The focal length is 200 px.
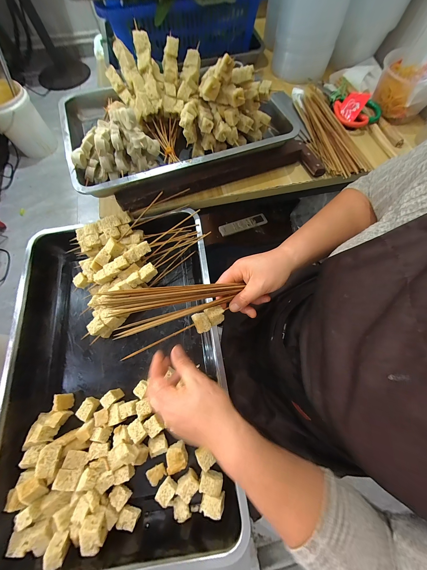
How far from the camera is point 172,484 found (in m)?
0.322

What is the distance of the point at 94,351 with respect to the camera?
0.416 metres

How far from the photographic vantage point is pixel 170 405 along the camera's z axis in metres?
0.250

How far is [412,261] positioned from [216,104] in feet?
1.509

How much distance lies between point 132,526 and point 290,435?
0.986 ft

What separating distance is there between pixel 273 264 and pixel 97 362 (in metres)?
0.395

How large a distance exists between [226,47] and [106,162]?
629 mm

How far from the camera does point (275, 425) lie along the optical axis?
40.6cm

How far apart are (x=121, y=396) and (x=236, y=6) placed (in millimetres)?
965

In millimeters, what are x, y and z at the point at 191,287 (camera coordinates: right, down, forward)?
(-30, 4, 274)

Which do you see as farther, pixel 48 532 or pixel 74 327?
pixel 74 327

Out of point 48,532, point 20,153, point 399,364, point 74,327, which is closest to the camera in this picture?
point 399,364

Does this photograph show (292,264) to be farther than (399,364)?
Yes

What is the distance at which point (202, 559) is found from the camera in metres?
0.260

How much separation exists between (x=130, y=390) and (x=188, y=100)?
60.6cm

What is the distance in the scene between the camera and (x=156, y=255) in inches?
17.43

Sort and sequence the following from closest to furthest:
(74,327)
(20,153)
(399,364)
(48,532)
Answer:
(399,364)
(48,532)
(74,327)
(20,153)

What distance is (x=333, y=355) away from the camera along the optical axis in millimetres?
242

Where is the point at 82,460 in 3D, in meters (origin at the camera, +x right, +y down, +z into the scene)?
(-0.219, 0.295, 0.333)

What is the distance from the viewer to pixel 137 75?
396 millimetres

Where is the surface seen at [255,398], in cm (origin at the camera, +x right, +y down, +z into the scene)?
(9.9, 27.0, 47.2)

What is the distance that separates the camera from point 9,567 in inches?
11.48
